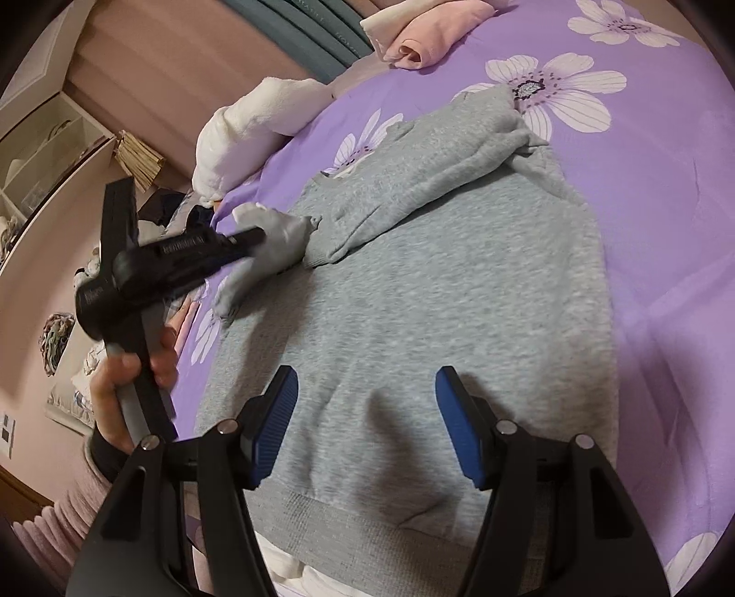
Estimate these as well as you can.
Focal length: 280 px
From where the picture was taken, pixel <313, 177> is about 0.431 m away.
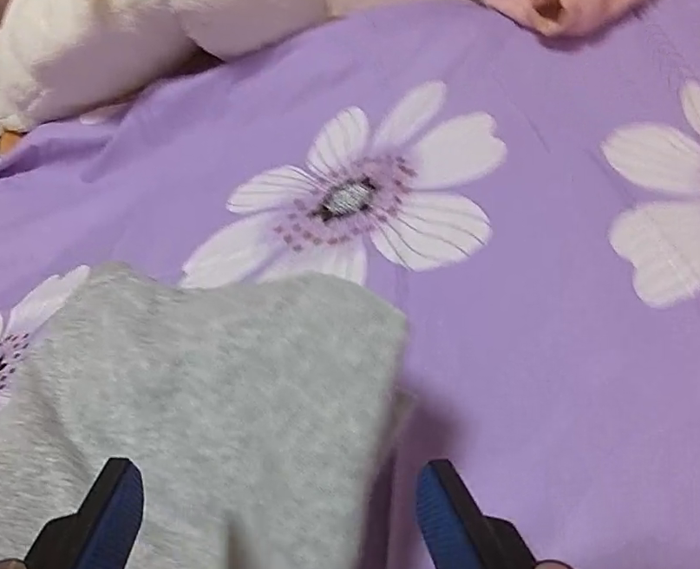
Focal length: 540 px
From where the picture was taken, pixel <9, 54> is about 0.503 m away.
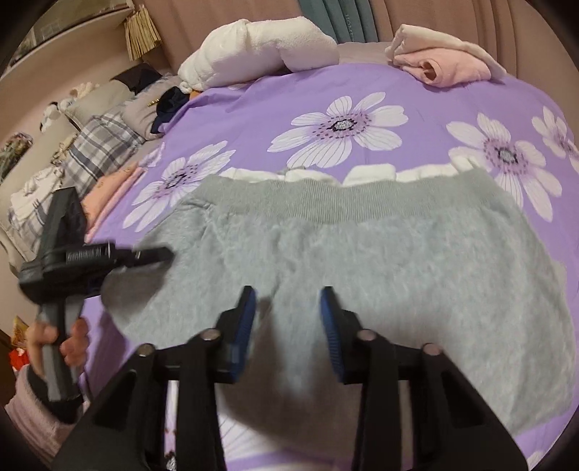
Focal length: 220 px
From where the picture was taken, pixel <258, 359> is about 0.121 m away.
